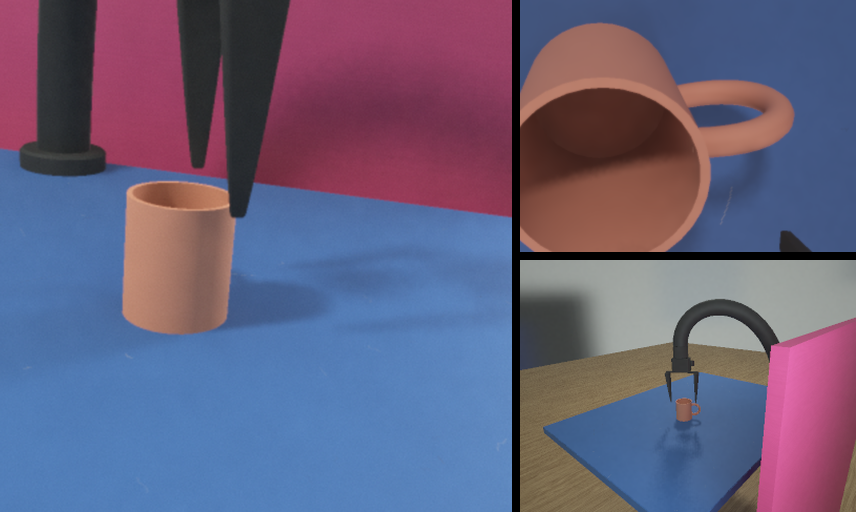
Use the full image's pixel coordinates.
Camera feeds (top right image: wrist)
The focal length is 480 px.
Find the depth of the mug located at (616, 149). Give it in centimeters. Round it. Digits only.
22
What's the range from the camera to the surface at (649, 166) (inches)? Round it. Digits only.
8
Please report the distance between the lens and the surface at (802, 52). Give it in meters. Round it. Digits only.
0.22
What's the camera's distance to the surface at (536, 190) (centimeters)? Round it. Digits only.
17
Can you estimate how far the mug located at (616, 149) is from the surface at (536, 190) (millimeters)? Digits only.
56
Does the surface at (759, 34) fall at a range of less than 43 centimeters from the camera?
Yes.
